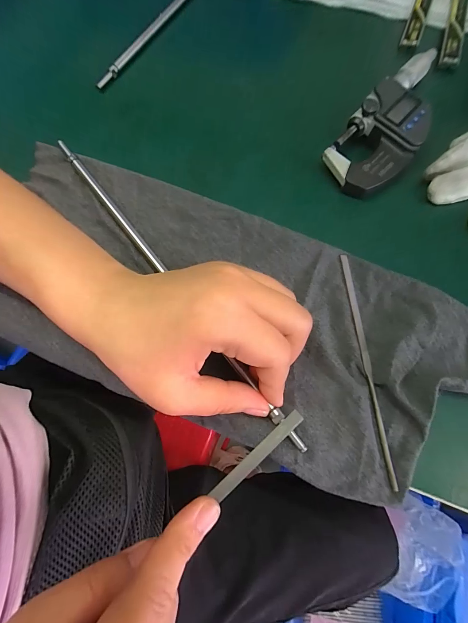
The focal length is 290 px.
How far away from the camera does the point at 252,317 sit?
131 millimetres

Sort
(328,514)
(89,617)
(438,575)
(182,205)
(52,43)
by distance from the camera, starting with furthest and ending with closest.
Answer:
(438,575) → (52,43) → (328,514) → (182,205) → (89,617)

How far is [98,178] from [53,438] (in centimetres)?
22.9

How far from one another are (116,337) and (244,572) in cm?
32.3

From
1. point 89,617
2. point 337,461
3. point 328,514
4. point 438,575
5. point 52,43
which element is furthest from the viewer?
point 438,575

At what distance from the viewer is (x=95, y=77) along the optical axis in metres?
0.477

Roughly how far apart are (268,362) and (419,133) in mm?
208

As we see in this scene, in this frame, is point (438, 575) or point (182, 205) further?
point (438, 575)

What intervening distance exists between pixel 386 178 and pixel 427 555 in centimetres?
60.4

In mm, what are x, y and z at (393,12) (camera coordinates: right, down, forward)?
(155, -292, 283)

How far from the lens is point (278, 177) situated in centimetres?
62.2

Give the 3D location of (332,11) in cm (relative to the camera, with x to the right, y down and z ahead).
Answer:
(10.1, -31.0, 30.1)

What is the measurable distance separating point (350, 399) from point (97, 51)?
0.614 m

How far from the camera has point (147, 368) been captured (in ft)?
0.439

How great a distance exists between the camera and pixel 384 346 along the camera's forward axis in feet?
0.575

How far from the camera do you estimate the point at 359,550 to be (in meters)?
0.326

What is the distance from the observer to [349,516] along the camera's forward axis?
13.58 inches

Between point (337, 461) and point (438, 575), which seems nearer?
point (337, 461)

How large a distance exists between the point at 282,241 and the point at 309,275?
3.0cm

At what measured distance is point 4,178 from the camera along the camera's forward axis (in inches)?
7.08

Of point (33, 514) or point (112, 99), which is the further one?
point (112, 99)

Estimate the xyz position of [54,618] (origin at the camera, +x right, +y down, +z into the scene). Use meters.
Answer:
(-0.072, 0.122, 0.116)

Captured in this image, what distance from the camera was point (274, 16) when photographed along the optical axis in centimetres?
33.2
